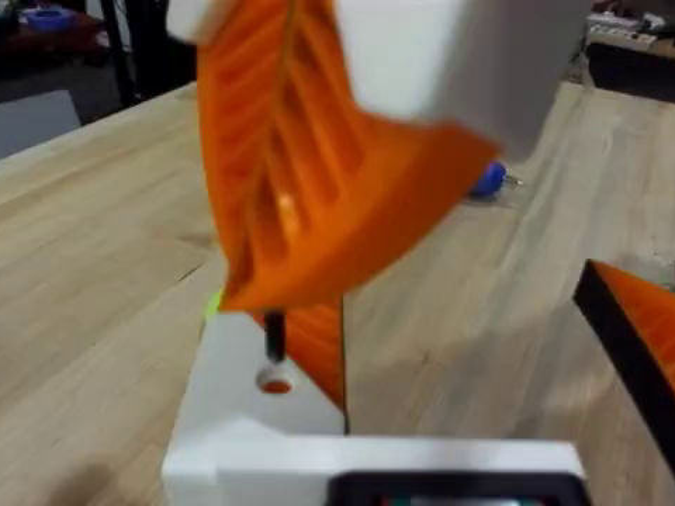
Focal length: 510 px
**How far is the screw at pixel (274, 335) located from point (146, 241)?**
Going straight from the screw at pixel (274, 335) to point (146, 241) covers 36.6 cm.

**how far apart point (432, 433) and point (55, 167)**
The distance from point (432, 433) to point (55, 167) is 50.2 cm.

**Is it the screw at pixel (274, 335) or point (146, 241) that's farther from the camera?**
Between the screw at pixel (274, 335) and point (146, 241), the one lying at greater depth is point (146, 241).

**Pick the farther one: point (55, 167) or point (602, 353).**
When point (55, 167) and point (602, 353) are compared by camera distance, the farther is point (55, 167).

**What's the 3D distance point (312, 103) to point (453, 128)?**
As the crow flies, point (312, 103) to point (453, 128) is 3.4 cm.

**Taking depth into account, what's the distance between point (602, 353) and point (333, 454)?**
Point (602, 353) and point (333, 454) sit about 35.6 cm from each other.

